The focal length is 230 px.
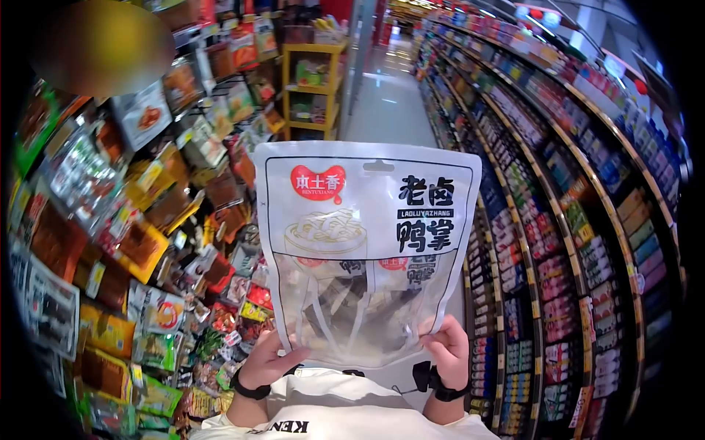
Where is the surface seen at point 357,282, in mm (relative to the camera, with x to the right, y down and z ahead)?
(5, 61, 201)

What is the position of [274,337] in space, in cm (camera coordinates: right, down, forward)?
(-8.9, 14.2, 22.4)

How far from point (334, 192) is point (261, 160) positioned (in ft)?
0.209

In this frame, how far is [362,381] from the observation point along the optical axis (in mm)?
394

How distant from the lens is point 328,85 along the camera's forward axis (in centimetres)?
124.5

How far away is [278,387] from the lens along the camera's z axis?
35.6cm

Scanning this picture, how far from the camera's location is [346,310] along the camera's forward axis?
0.680ft

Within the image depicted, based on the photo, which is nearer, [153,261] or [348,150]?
[348,150]

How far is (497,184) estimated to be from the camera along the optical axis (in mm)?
1398

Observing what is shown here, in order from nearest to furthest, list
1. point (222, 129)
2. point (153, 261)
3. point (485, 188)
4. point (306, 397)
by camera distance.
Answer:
1. point (306, 397)
2. point (153, 261)
3. point (222, 129)
4. point (485, 188)

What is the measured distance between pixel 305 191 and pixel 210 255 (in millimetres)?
962

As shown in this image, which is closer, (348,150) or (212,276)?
(348,150)

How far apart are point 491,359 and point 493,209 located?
1025 mm

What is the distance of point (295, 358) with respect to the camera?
222mm

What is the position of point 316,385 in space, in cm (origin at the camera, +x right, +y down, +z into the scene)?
(-6.9, 33.7, 34.9)

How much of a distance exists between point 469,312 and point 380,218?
1601mm

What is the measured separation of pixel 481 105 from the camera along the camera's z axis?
162.6cm

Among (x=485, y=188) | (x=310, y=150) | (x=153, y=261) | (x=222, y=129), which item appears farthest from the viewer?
(x=485, y=188)

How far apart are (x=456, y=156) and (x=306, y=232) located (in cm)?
14.2

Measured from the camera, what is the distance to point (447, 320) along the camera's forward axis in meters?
0.236

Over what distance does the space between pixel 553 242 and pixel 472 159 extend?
1.101 m

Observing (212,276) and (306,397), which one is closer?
(306,397)

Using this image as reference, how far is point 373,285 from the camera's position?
18.7 cm
